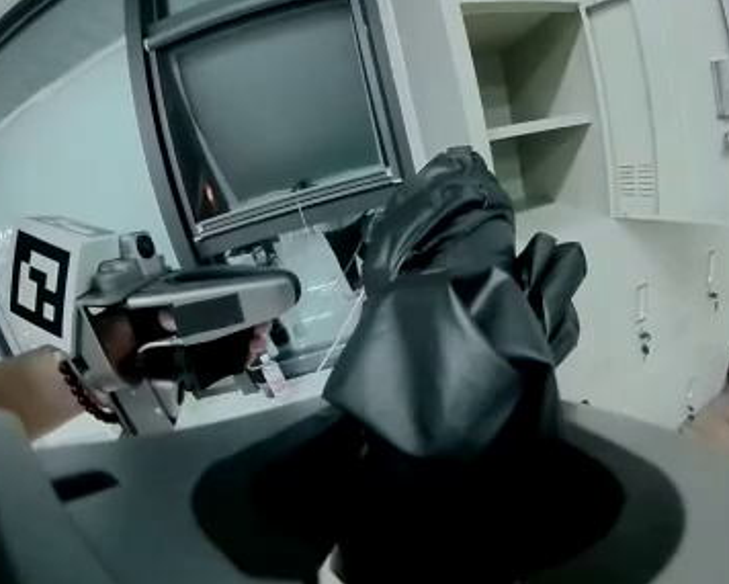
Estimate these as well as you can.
Which is farther out, the spot at x=269, y=373 or the spot at x=203, y=402?
Options: the spot at x=203, y=402 | the spot at x=269, y=373
Answer: the spot at x=203, y=402
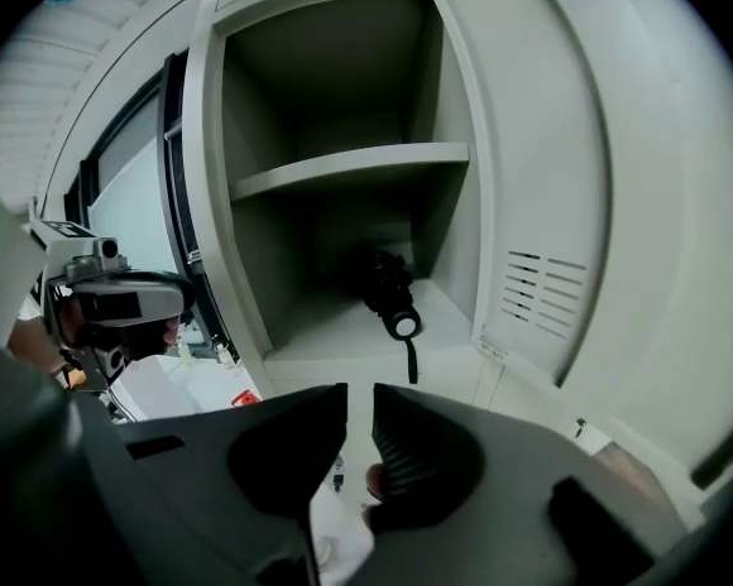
Which is farther out, the spot at x=374, y=365 or the spot at x=263, y=196?
Options: the spot at x=374, y=365 | the spot at x=263, y=196
Answer: the spot at x=263, y=196
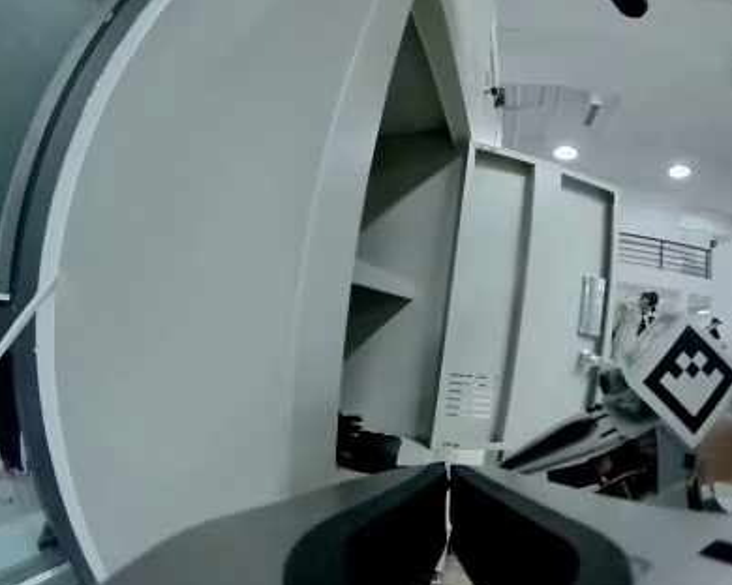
Which is farther out, the spot at x=417, y=107 or the spot at x=226, y=218?
Options: the spot at x=226, y=218 | the spot at x=417, y=107
Answer: the spot at x=417, y=107
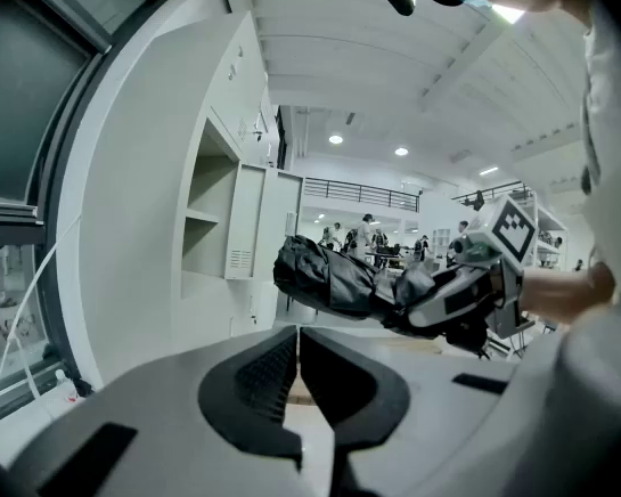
Which is farther out, the spot at x=346, y=103 or the spot at x=324, y=202?
Options: the spot at x=324, y=202 | the spot at x=346, y=103
Answer: the spot at x=324, y=202
